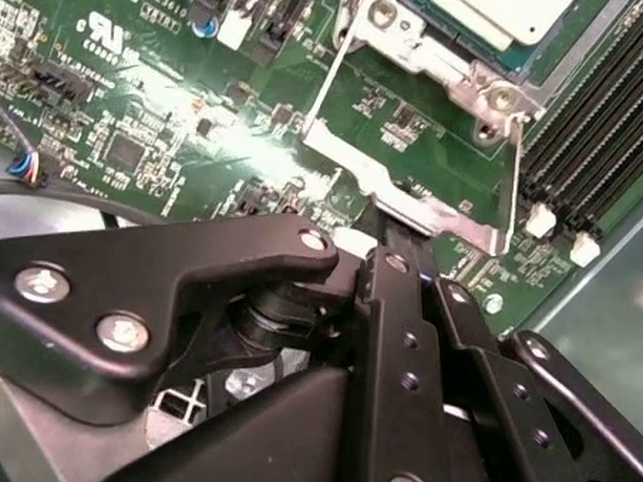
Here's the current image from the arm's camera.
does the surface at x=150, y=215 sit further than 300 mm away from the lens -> no
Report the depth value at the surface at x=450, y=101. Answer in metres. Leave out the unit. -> 0.185
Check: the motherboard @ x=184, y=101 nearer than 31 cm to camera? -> yes
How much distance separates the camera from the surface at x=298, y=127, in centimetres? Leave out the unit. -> 19.2
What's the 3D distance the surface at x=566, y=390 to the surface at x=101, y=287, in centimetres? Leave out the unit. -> 8.8
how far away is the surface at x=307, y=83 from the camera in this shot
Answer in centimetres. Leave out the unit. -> 18.5
